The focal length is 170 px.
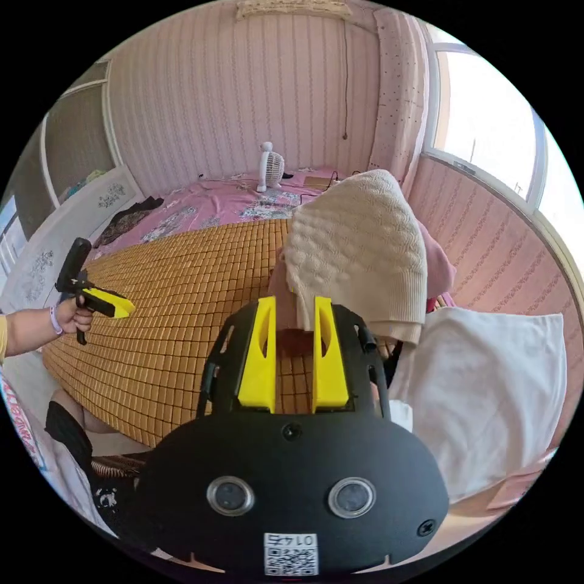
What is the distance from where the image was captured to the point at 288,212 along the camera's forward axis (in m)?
0.693

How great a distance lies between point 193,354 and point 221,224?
55.5cm

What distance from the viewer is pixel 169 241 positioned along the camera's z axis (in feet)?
1.947

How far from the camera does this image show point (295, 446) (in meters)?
0.040

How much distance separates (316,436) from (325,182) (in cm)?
126.9

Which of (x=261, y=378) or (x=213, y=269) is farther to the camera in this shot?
(x=213, y=269)

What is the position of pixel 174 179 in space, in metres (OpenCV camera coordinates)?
(-1.155, -1.160, 1.187)

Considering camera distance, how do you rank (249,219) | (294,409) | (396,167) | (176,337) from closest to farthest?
(294,409) → (176,337) → (249,219) → (396,167)

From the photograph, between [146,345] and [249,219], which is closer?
[146,345]

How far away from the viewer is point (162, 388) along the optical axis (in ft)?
0.862

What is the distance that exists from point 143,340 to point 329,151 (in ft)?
5.961

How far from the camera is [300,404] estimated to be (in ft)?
0.856

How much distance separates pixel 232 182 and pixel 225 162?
0.432 metres

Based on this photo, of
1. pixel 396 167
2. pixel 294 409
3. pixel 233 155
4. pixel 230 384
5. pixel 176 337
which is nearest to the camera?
pixel 230 384

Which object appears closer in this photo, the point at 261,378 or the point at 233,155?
the point at 261,378

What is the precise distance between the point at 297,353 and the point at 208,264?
384mm

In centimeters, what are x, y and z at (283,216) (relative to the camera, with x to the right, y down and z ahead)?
(-3.9, -33.6, 66.1)

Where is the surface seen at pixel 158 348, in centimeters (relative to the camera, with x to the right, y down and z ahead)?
(-31.4, 11.8, 31.5)

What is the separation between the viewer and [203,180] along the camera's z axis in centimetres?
120.0

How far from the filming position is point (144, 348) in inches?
12.33

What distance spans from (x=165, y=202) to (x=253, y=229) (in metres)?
1.036

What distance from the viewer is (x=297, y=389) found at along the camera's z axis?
0.911ft

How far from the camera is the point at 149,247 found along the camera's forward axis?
0.593 m
